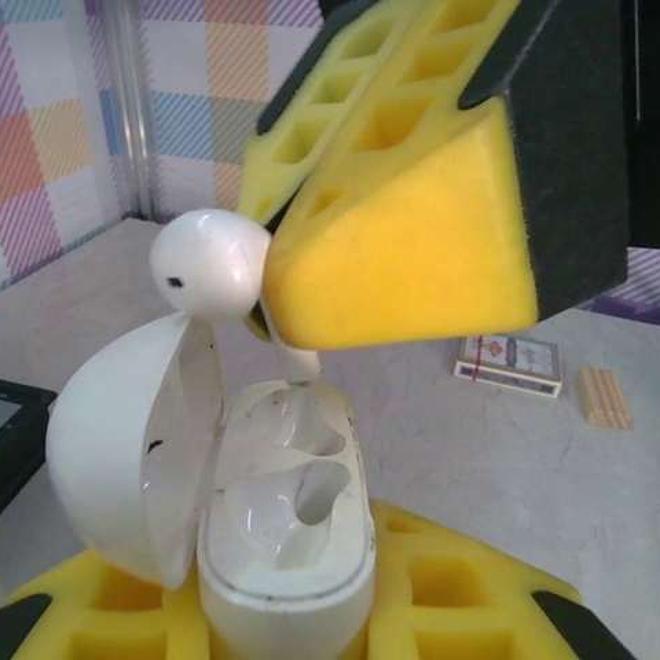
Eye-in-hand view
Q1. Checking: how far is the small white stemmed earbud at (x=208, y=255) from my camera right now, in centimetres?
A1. The camera is 7 cm from the small white stemmed earbud at (x=208, y=255).

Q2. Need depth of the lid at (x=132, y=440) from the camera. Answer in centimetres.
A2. I'd estimate 5 cm.

